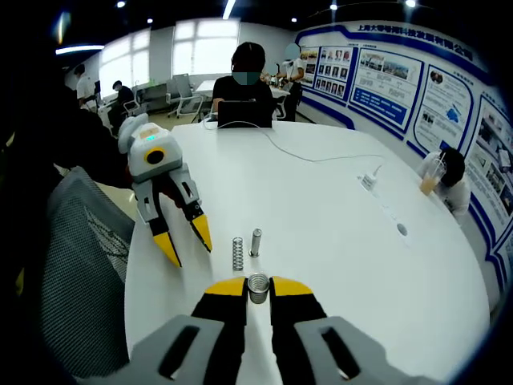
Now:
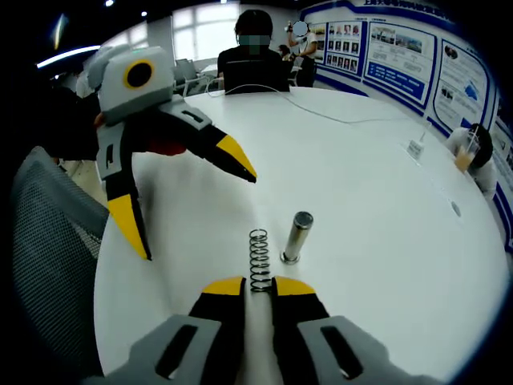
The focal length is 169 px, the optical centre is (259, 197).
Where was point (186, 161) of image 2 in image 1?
hidden
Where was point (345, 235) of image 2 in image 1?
[289, 244]
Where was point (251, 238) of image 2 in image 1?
[233, 242]
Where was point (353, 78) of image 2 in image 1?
[339, 102]
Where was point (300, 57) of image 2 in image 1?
[290, 82]
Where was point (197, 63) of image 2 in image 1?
[192, 77]
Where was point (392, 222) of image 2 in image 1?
[326, 238]
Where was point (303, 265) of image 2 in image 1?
[261, 258]
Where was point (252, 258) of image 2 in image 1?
[233, 253]
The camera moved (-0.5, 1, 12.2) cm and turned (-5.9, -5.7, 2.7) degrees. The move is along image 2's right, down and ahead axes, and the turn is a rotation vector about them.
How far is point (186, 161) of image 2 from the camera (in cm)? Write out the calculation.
In image 1: hidden, so can't triangulate
Depth: about 22.9 cm
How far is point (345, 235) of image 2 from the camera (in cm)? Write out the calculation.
In image 1: (289, 244)
Lens distortion: too large to triangulate
Depth: about 14.8 cm
